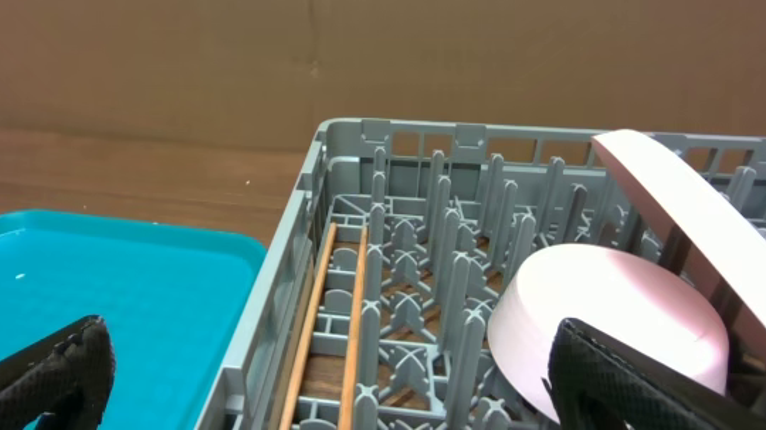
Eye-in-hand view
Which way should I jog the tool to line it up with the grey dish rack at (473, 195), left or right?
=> Pretty sure it's right.
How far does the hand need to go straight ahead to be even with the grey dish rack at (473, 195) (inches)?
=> 14.2 in in the pointing direction.
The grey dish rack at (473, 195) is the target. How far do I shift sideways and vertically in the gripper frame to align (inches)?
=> The gripper should go 5.9 in to the right and 5.9 in down.
